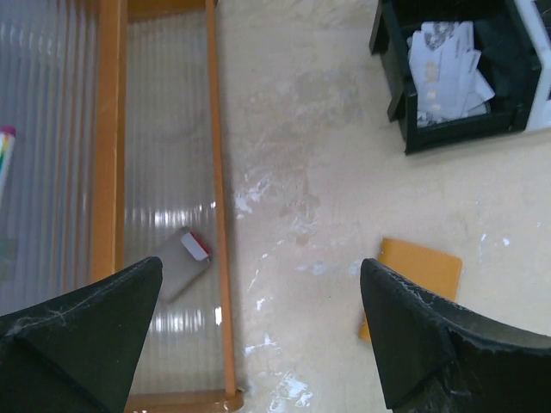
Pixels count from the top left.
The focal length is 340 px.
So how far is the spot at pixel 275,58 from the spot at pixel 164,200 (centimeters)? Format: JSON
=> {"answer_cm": 22}
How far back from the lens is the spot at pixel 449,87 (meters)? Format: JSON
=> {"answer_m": 0.36}
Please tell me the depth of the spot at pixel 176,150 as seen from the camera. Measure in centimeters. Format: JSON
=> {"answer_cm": 41}
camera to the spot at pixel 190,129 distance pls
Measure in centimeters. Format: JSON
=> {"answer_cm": 41}
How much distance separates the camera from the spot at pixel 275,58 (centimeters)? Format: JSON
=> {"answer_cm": 42}
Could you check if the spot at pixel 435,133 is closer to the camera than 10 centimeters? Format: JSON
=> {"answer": false}
